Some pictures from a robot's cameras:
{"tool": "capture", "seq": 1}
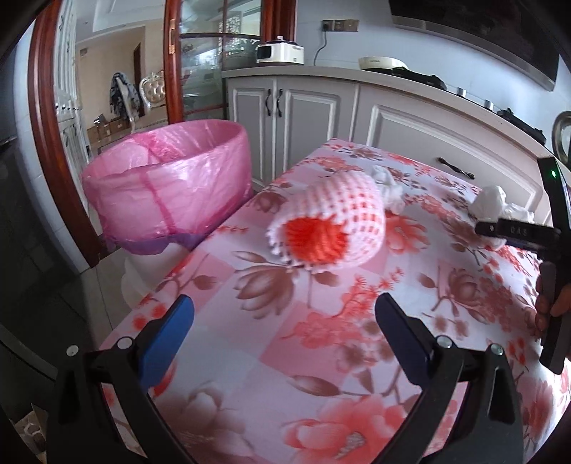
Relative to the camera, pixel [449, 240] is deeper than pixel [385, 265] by 3cm.
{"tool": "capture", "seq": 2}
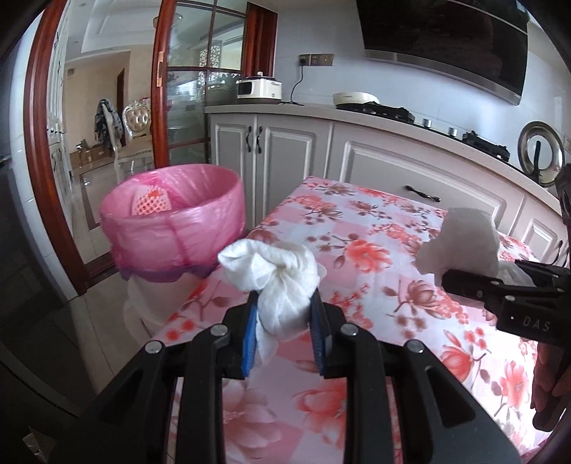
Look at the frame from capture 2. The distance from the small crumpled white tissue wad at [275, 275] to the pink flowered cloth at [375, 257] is 24cm.
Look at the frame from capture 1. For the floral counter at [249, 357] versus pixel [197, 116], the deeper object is pixel [197, 116].
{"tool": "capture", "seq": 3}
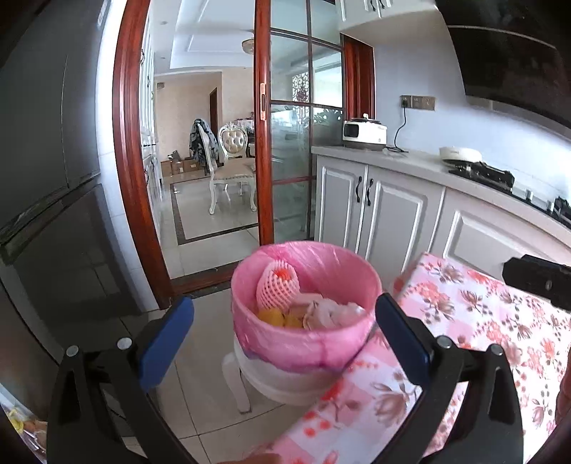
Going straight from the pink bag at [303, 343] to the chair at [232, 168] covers 271cm.
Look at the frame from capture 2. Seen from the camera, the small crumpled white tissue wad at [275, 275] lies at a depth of 11cm.
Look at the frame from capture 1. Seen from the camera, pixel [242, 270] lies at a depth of 18cm.
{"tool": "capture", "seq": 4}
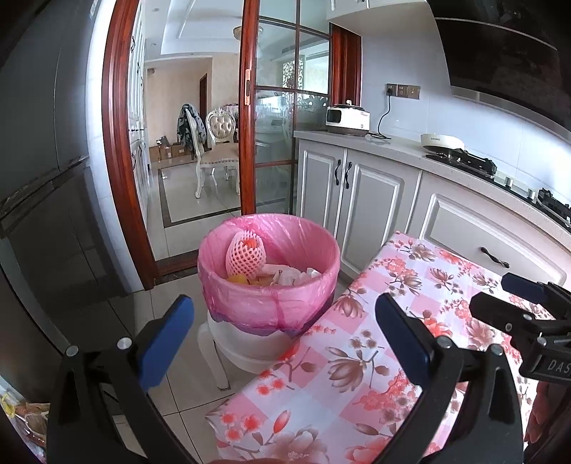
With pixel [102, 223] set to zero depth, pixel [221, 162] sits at 151cm.
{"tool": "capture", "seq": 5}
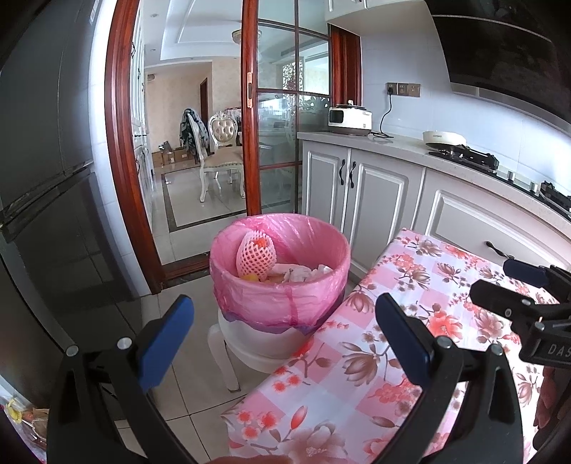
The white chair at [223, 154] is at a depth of 277cm.
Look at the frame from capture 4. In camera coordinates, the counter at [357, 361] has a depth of 25cm.
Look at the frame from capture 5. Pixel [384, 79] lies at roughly 112cm from the camera.
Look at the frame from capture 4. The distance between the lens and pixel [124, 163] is 85cm.
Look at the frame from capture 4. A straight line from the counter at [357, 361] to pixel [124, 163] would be 121cm long.
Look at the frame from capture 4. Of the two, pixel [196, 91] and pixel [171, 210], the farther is pixel [196, 91].
